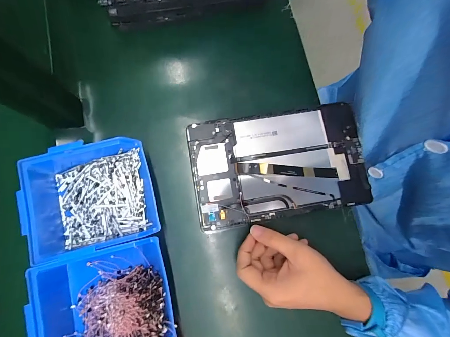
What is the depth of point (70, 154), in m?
0.27
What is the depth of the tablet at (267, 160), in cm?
34.4
